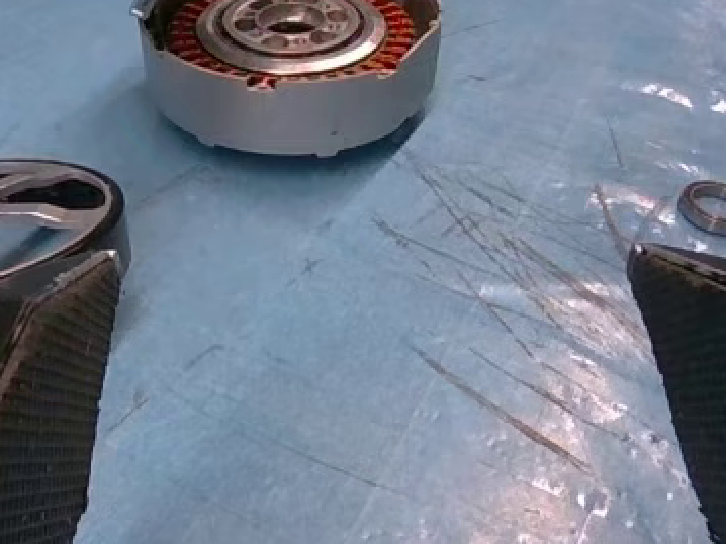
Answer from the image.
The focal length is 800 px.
> distance camera the surface at (613, 172)
A) 6.6 cm
B) 43.9 cm
C) 23.4 cm
D) 12.4 cm
C
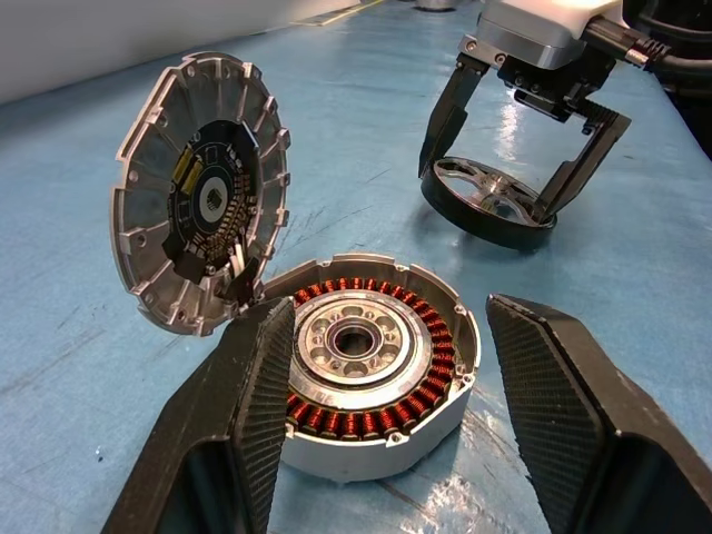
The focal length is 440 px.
> distance camera the housing at (367, 373)
A) 14.0 cm
B) 29.7 cm
A
